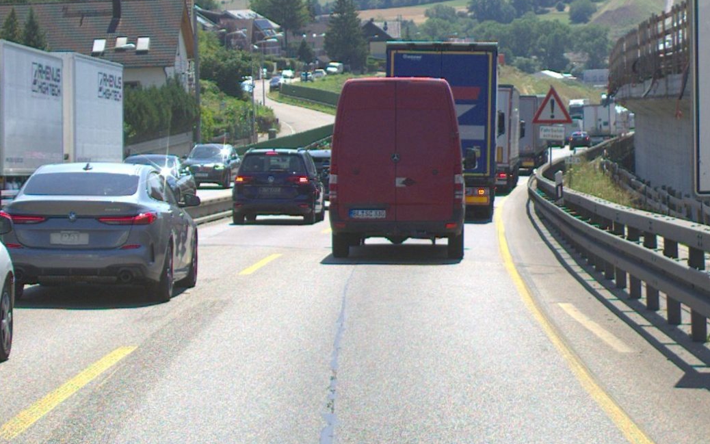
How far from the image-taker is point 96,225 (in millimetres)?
22931

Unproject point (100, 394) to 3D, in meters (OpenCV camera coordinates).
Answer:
(-1.63, 1.10, 15.11)

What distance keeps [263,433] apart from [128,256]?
390 inches

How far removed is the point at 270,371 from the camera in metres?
16.9

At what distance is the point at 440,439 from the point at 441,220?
20.3 m

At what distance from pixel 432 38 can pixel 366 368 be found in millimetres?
37098

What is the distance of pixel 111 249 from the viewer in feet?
74.6

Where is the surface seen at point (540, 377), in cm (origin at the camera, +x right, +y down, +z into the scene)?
(131, 109, 1659)

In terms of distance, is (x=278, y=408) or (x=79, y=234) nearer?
(x=278, y=408)

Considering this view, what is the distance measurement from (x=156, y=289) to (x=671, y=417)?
10344mm

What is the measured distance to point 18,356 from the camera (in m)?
16.8

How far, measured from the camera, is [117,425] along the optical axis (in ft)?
44.0

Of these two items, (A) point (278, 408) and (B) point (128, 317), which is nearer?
(A) point (278, 408)

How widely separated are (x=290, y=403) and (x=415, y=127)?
1859 centimetres

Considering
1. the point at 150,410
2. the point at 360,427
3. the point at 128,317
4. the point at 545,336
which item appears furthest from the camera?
the point at 128,317

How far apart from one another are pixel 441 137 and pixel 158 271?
34.9 ft

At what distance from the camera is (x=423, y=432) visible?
13253 mm

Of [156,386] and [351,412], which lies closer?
[351,412]

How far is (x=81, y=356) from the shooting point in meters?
17.9

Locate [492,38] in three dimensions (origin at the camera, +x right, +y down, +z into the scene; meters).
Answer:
(3.14, -4.17, 53.58)

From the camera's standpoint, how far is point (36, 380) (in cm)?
1604

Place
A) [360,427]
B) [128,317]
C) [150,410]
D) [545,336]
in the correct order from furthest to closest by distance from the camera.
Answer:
1. [128,317]
2. [545,336]
3. [150,410]
4. [360,427]

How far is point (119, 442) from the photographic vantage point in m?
12.7
